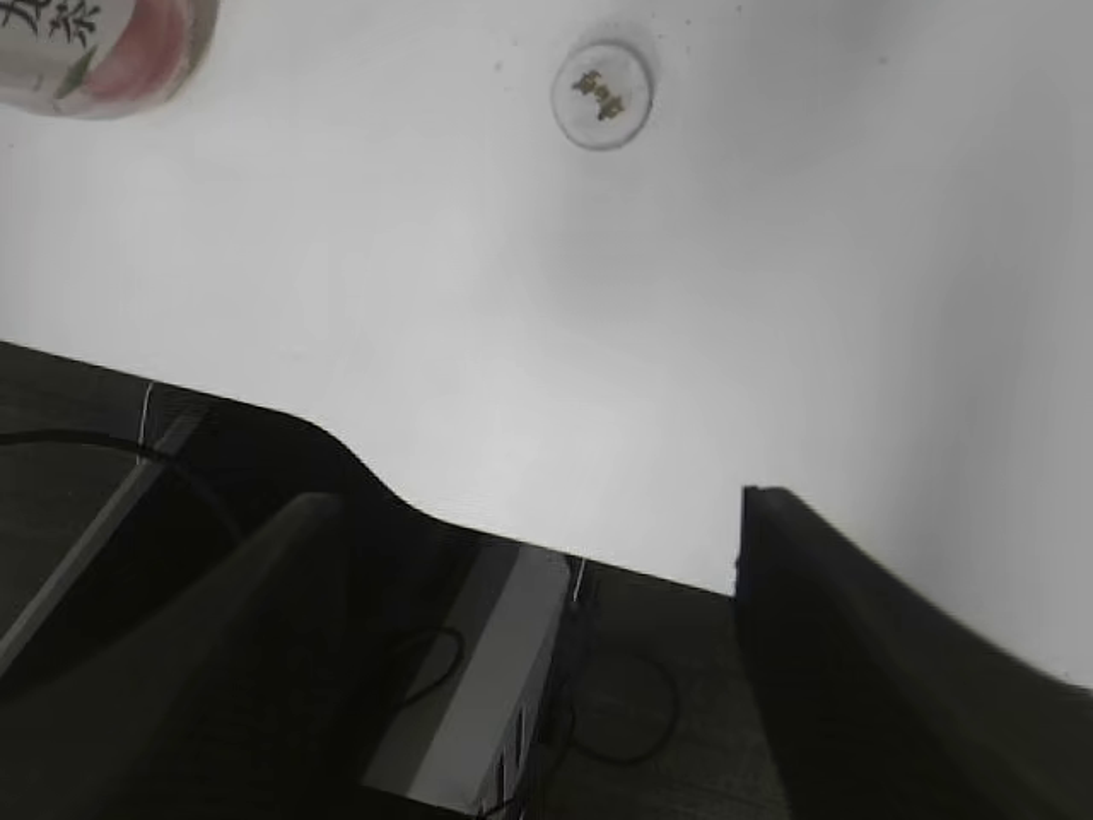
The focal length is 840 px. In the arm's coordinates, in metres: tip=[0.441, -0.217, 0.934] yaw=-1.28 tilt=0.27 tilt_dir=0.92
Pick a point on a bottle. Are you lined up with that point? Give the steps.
Bottle: at (77, 58)
Spot straight below the gripper: (610, 359)
Offset right in the image: about -0.137 m
Offset up in the image: about 0.086 m
Image right, in the arm's axes = (cos(yaw), sin(yaw)) = (cos(-1.28), sin(-1.28)) = (0.287, -0.958)
Image up, in the arm's axes = (-sin(yaw), cos(yaw)) = (0.958, 0.287)
Move = offset right * image right + offset up * image up = -0.137 * (0.287, -0.958) + 0.086 * (0.958, 0.287) = (0.043, 0.156) m
Target = tip + move = (0.441, -0.217) + (0.043, 0.156) = (0.484, -0.061) m
Length of the move = sqrt(0.043^2 + 0.156^2) = 0.162 m
Lined up (within 0.02 m)? 0.162 >= 0.02, so no
